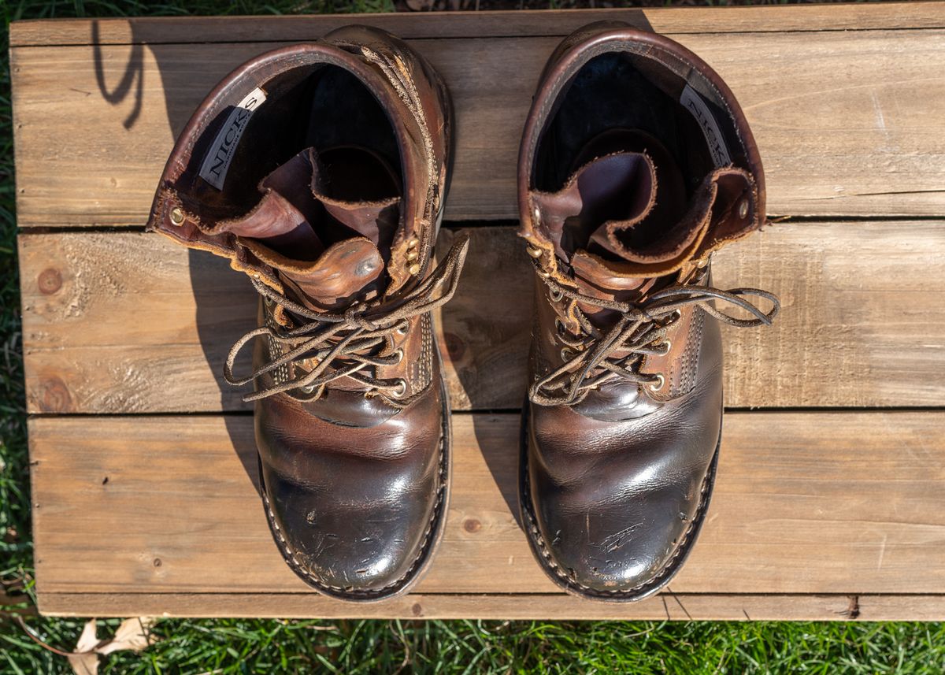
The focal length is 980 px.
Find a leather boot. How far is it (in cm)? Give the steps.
Pixel: (628, 302)
Endpoints: (613, 599), (642, 32)
Size in the image = sqrt((642 - 613)^2 + (599 - 32)^2) = 568 px
Physical size ≈ 30.0 cm
Depth = focal length * physical size / size in the image = 980 * 30.0 / 568 = 51.8 cm
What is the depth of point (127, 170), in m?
0.59
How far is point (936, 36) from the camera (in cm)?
56.3
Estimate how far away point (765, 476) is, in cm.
57.8
